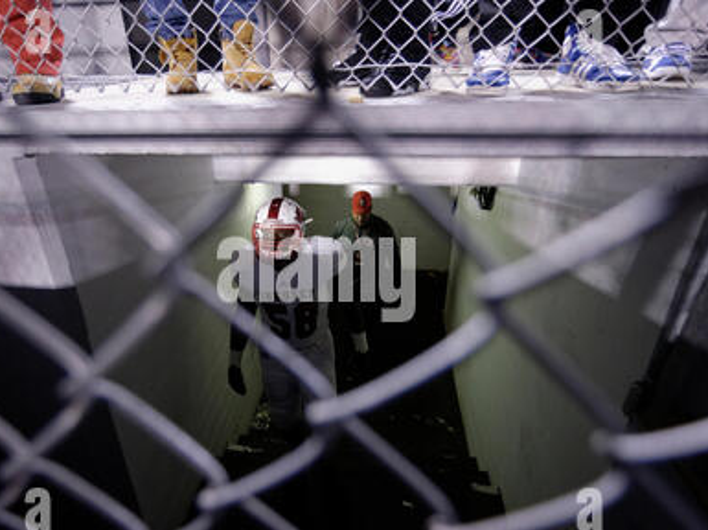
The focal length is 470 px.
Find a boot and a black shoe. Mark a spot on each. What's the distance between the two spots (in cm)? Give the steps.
Boot: at (243, 61), depth: about 168.1 cm
Black shoe: at (396, 81), depth: about 154.7 cm
Difference in the image plane: about 54.1 cm
Depth difference = 168.1 - 154.7 = 13.4 cm
Distance = sqrt(difference in the image plane^2 + depth difference^2) = sqrt(54.1^2 + 13.4^2) = 55.7 cm
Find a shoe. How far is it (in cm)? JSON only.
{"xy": [593, 59], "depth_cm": 148.0}
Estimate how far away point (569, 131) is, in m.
1.213
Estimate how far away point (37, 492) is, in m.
2.168
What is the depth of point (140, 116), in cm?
135.8
